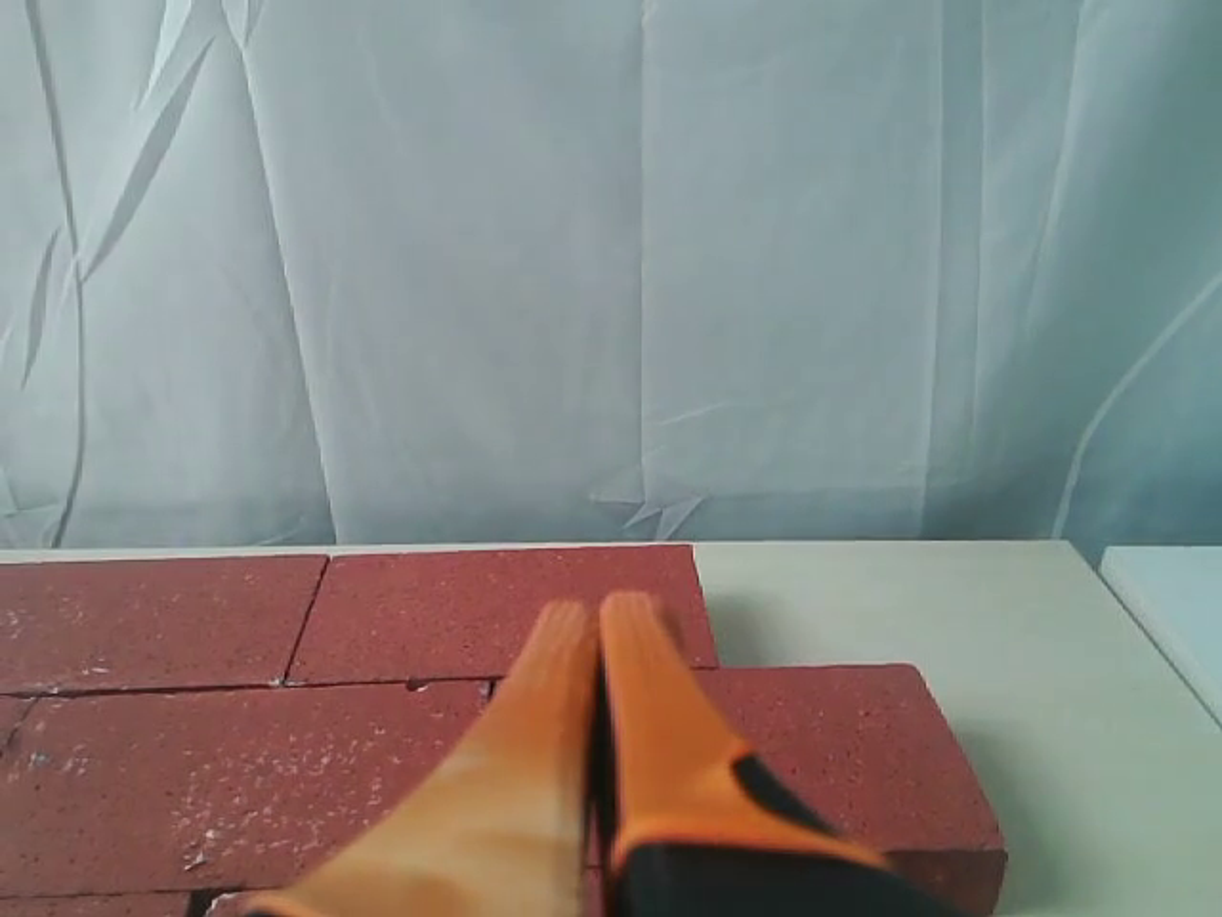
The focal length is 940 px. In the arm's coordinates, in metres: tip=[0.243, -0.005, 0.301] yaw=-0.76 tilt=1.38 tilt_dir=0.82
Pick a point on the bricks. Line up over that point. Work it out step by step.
Bricks: at (384, 669)
Spot straight below the gripper: below the picture
Offset right in the picture ≈ -0.125 m
Offset up in the picture ≈ 0.287 m
Picture right, in the arm's axes = (cos(yaw), sin(yaw)) = (cos(-0.76), sin(-0.76)) = (0.725, -0.689)
Picture up, in the arm's axes = (-sin(yaw), cos(yaw)) = (0.689, 0.725)
Move = offset right × picture right + offset up × picture up = -0.125 × (0.725, -0.689) + 0.287 × (0.689, 0.725) = (0.107, 0.294) m
New position = tip + move = (0.243, -0.005) + (0.107, 0.294) = (0.350, 0.289) m
Length of the move = √(0.107² + 0.294²) = 0.313 m
Lined up before moving (within 0.02 m)? 0.313 ≥ 0.02, so no
